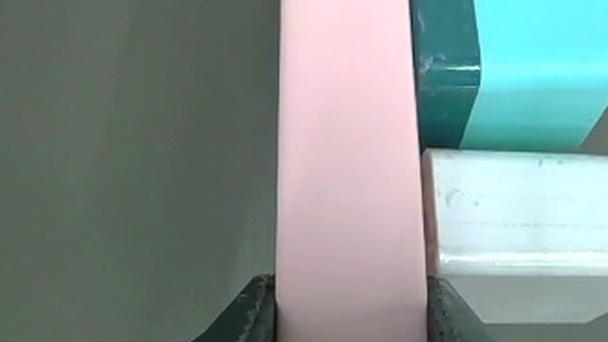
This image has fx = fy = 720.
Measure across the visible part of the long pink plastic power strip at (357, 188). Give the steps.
Real span ≈ 2.6 cm
Edge pixels: (278, 188), (420, 188)
Span in pixels = 420 − 278 = 142 px
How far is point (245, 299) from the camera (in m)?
0.13
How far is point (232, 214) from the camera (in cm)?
24.5
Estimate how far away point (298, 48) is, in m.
0.14
